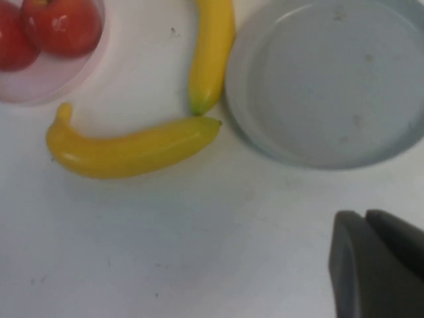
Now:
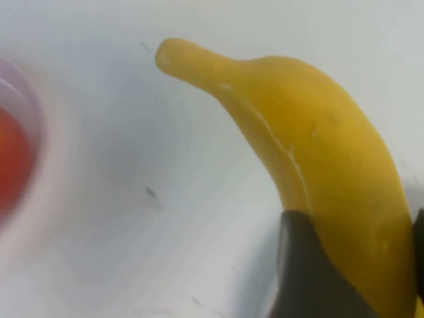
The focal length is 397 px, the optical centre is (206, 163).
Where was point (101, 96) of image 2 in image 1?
out of view
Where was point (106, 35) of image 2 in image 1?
out of view
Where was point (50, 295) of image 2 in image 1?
[129, 74]
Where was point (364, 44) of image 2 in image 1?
out of view
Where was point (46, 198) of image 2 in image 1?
[122, 29]
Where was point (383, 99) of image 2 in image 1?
out of view
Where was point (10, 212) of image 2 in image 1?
[103, 40]
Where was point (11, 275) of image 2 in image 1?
[106, 69]
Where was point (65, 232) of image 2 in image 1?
[134, 43]
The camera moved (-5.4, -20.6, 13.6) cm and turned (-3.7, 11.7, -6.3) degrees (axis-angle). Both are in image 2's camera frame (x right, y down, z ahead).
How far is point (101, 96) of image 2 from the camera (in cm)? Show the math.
Same point in image 1: out of view, so can't triangulate
Depth ≈ 28.0 cm
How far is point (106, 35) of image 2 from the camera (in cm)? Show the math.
Same point in image 1: out of view, so can't triangulate
Depth ≈ 29.8 cm
